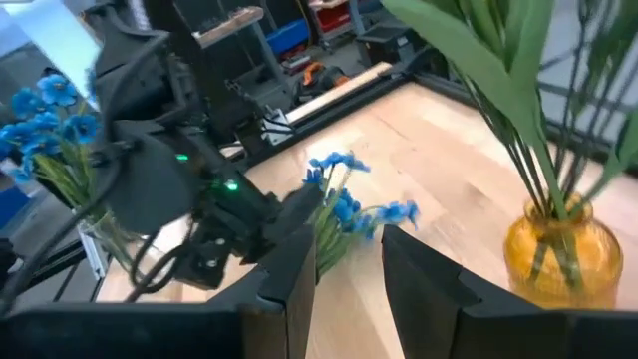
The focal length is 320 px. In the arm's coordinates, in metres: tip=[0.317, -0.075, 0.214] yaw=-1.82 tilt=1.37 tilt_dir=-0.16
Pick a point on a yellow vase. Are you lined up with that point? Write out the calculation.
Yellow vase: pixel (553, 250)
Going straight down, the gripper lands: below the picture
Error right in the picture ≈ 0.093 m
Error up in the picture ≈ 0.060 m
Picture right, in the arm's axes = (cos(yaw), sin(yaw)) = (cos(-1.82), sin(-1.82)) = (-0.247, -0.969)
Picture up, in the arm's axes = (-sin(yaw), cos(yaw)) = (0.969, -0.247)
Move = error right · picture right + error up · picture up = 0.093 · (-0.247, -0.969) + 0.060 · (0.969, -0.247) = (0.035, -0.105) m
New position = tip + move = (0.317, -0.075) + (0.035, -0.105) = (0.352, -0.180) m
Length of the move = √(0.035² + (-0.105)²) = 0.111 m
Lined up (within 0.02 m)? 0.111 ≥ 0.02, so no
